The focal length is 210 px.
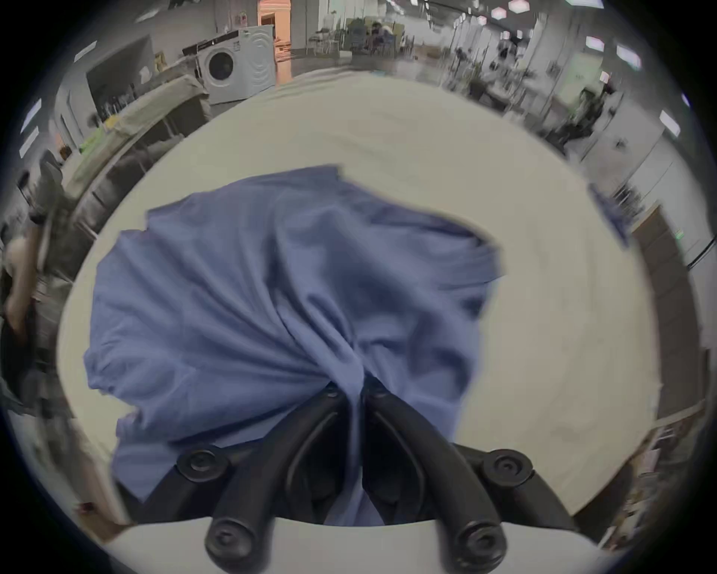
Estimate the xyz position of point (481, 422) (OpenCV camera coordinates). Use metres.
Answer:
(0.091, 0.100, 0.119)

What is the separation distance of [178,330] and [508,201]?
39.7 cm

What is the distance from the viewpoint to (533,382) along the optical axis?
0.443ft

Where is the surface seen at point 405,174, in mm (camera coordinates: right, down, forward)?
(54, -129, 217)

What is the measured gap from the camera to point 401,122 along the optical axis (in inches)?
11.30

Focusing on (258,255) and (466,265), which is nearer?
(258,255)

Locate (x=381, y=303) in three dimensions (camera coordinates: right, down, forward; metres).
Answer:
(0.018, 0.012, 0.157)

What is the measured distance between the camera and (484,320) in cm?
15.3

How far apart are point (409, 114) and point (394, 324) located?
40.0cm

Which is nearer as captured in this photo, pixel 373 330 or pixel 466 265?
pixel 373 330

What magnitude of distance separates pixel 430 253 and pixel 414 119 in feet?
0.989

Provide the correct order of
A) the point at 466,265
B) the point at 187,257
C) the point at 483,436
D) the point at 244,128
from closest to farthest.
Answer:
1. the point at 483,436
2. the point at 187,257
3. the point at 466,265
4. the point at 244,128

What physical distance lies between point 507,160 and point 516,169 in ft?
0.078

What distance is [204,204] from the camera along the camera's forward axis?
0.177 meters

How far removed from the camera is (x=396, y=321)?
0.506 ft

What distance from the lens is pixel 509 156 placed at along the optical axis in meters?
0.305

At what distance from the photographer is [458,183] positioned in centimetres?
22.4

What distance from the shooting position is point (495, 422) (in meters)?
0.120

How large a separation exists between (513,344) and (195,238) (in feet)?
0.987

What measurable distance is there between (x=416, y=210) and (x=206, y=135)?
387 millimetres

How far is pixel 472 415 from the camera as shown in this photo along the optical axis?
4.83 inches

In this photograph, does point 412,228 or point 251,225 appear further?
point 412,228

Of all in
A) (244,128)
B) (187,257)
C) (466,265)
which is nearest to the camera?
(187,257)
